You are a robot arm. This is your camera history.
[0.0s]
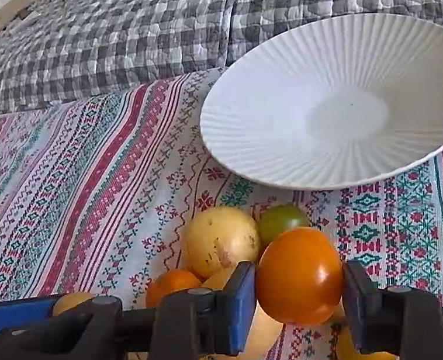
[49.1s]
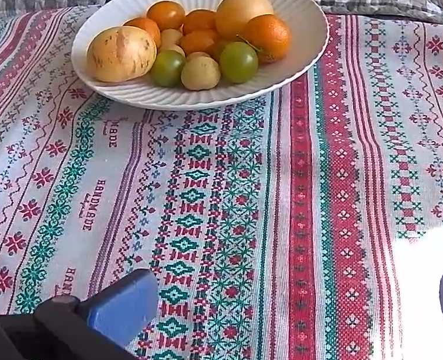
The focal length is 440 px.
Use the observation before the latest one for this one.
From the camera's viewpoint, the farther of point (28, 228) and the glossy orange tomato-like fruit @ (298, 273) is point (28, 228).
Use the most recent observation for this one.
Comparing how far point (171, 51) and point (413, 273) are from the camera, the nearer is point (413, 273).
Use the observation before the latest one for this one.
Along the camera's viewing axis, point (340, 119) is 32.5 cm out.
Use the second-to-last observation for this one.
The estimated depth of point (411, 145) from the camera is 25.2 cm.
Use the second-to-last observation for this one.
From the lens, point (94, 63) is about 50.6 cm away.
